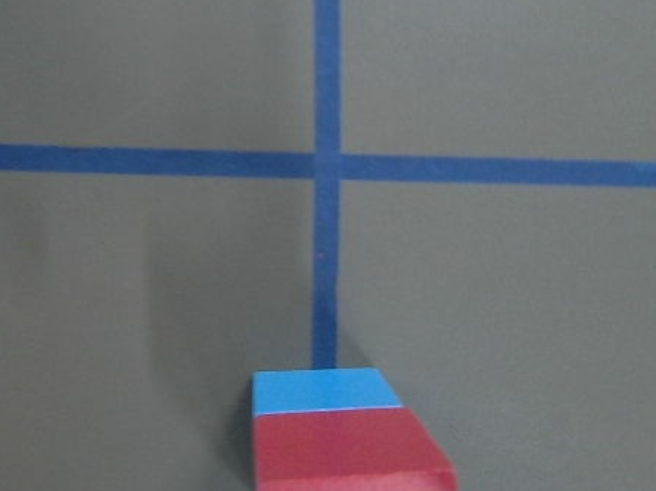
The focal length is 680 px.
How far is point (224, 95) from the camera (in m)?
0.259
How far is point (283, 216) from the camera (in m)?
0.261
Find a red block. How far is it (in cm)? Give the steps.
Position in the image: (347, 478)
Opposite edges: (257, 478), (454, 478)
Apparent size = 454 - 257 = 197 px
Physical size ≈ 5.0 cm
Distance from the camera = focal length × physical size / apparent size = 680 × 5.0 / 197 = 17.3 cm
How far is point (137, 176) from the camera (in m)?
0.258
